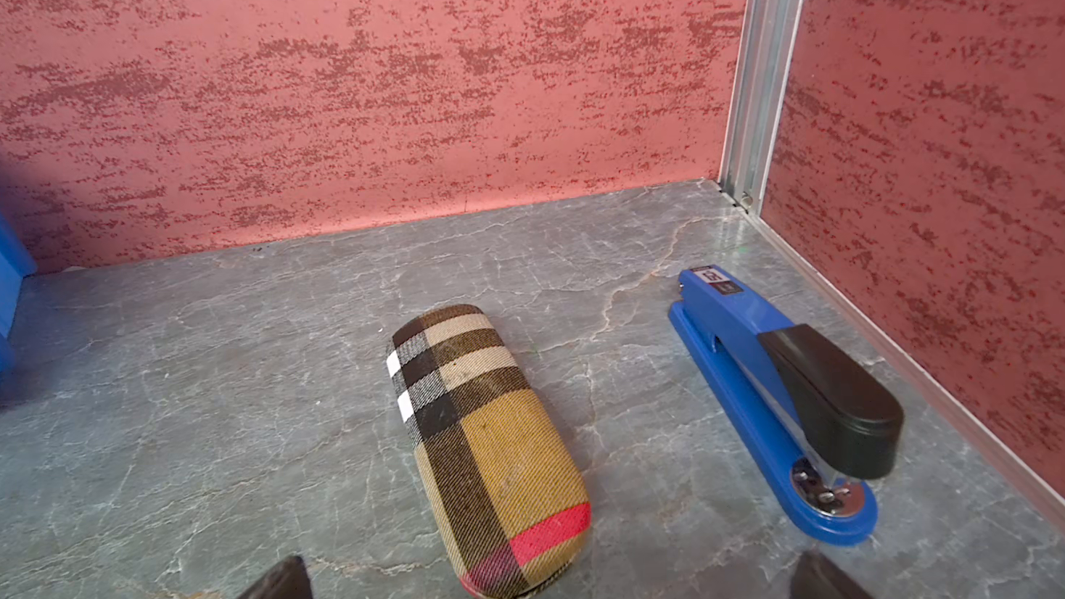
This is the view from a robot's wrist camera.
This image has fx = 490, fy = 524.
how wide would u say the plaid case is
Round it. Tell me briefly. The estimated width of the plaid case is 2 inches.
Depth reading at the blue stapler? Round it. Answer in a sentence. From the look of it, the blue stapler is 8 inches from the camera.
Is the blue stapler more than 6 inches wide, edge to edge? no
